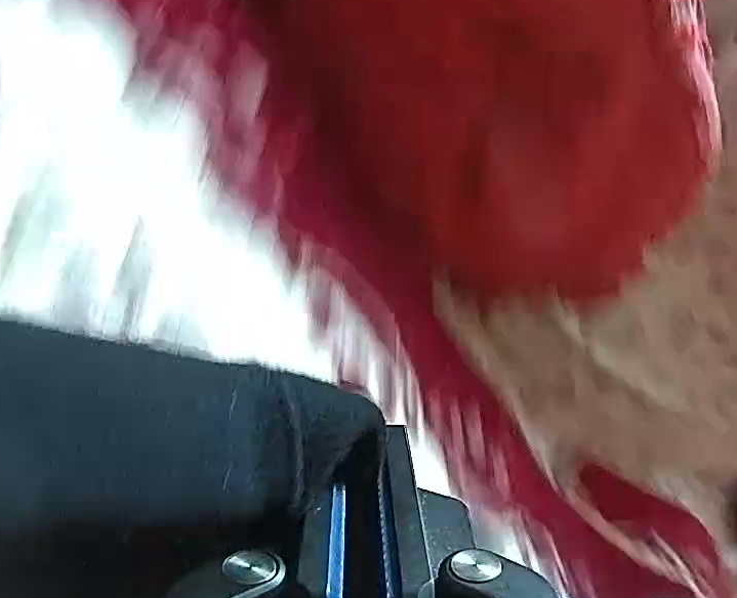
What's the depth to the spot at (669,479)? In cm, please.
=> Depth: 79.8 cm.
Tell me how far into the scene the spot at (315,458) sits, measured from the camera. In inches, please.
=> Close to 4.3 in.
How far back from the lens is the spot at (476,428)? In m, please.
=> 0.401 m or so.
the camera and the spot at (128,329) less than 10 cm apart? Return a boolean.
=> false
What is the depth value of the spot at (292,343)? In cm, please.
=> I'd estimate 25.1 cm.
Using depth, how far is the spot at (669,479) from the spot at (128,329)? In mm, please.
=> Estimated: 834 mm.
